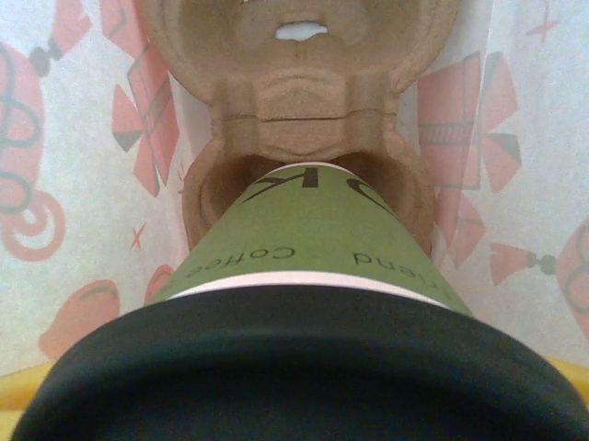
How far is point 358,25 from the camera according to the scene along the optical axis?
0.414ft

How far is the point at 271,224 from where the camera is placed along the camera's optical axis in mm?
76

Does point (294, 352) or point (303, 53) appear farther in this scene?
point (303, 53)

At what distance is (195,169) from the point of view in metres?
0.15

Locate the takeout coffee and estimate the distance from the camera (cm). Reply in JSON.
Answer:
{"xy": [314, 248], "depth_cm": 6.4}

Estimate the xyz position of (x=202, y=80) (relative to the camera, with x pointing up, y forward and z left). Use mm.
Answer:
(51, 130, 31)

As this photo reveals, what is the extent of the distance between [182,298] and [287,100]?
0.10 meters

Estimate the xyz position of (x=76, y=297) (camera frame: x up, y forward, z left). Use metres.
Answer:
(-0.020, 0.097, 0.058)

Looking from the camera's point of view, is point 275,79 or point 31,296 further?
point 275,79

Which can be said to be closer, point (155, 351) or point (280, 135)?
point (155, 351)

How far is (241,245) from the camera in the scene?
6.9 cm

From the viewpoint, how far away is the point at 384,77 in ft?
0.41

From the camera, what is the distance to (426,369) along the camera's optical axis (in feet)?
0.16

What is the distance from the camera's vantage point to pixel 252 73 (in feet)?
0.42

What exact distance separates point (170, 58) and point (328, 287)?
110 mm

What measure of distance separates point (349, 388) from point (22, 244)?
0.08 metres

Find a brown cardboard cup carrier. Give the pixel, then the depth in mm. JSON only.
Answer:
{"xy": [304, 110], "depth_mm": 132}

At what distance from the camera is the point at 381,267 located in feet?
0.20

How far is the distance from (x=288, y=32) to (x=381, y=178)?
0.07m
